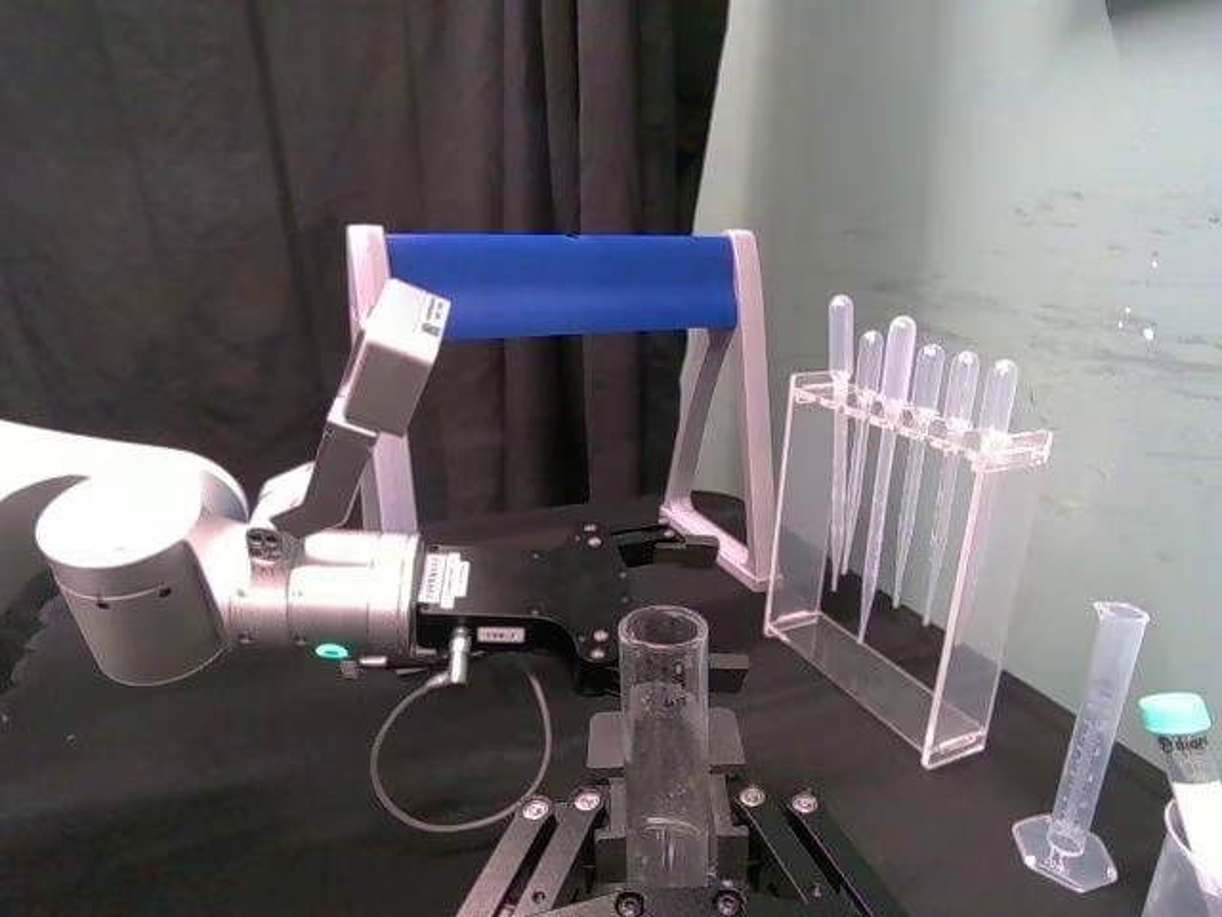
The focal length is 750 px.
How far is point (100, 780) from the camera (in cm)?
40.0
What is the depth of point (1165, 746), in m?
0.300
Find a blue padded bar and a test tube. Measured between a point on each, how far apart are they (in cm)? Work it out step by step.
Blue padded bar: at (506, 285), depth: about 50.8 cm
Test tube: at (673, 677), depth: about 14.4 cm
Difference across the image: about 18.6 cm
Depth difference = 50.8 - 14.4 = 36.4 cm
Distance = sqrt(difference across the image^2 + depth difference^2) = sqrt(18.6^2 + 36.4^2) = 40.9 cm
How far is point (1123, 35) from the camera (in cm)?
66.0
